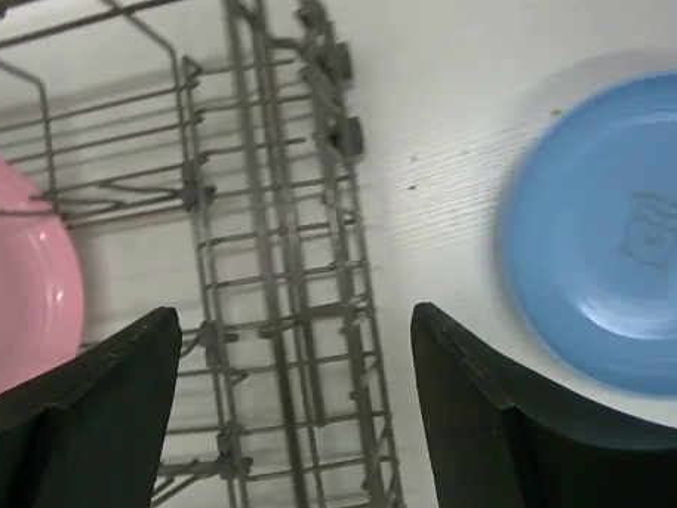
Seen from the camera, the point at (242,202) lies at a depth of 16.9 inches.
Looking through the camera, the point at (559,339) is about 15.1 inches away.
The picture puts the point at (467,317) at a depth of 16.1 inches.
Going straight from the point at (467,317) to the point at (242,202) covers 7.1 inches.
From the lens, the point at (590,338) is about 15.1 inches away.
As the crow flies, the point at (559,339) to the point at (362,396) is 5.4 inches.
